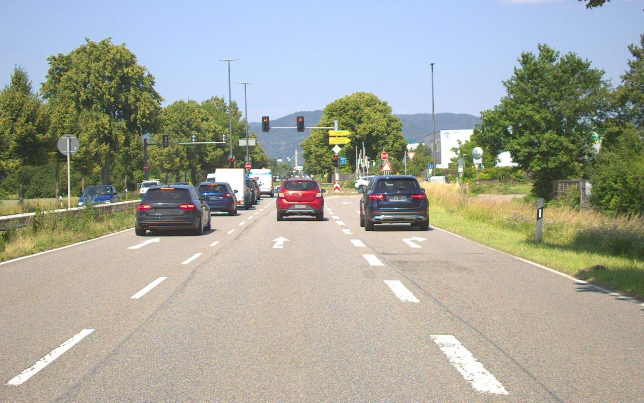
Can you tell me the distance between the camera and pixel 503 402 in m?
7.82

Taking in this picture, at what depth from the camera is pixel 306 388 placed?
27.3 feet

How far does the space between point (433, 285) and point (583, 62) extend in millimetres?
51795

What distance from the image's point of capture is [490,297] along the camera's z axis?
583 inches

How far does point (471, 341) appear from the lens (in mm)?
10796

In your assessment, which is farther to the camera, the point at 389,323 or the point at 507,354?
the point at 389,323

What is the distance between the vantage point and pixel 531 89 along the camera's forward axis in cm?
6544

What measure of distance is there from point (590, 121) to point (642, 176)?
2174 centimetres

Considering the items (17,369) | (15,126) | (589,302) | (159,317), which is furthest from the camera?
(15,126)

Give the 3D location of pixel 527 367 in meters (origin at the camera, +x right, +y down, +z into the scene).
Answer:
(1.68, 1.37, 9.30)

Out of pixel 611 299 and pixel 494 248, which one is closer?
pixel 611 299

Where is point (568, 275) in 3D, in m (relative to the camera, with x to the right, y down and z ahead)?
(3.90, 1.22, 18.07)

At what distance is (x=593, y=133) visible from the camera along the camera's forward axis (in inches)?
2592

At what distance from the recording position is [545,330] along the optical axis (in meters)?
11.5

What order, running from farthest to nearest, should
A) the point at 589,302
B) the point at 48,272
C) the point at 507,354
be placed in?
1. the point at 48,272
2. the point at 589,302
3. the point at 507,354

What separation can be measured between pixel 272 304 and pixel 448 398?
5982mm

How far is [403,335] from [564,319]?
7.42ft

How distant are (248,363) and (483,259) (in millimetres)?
12741

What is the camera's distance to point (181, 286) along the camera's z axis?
1617 cm

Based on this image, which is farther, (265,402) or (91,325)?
(91,325)

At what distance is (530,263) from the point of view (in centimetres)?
2059

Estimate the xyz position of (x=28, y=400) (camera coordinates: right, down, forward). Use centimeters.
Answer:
(-201, 139, 794)

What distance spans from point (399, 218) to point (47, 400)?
2491 cm
